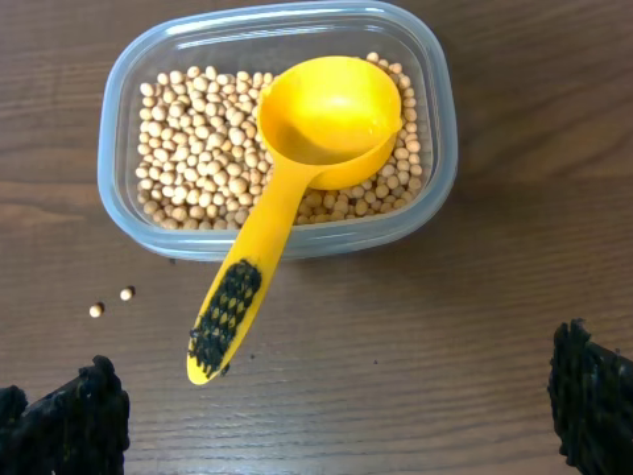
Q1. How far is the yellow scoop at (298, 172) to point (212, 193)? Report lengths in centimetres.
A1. 4.9cm.

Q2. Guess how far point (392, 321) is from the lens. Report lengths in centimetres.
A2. 23.6cm.

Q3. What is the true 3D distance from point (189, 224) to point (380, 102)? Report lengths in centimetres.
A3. 10.7cm.

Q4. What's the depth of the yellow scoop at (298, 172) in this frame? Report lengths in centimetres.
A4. 18.3cm.

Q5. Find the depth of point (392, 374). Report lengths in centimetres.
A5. 23.0cm.

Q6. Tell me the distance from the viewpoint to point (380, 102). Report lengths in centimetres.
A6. 20.2cm.

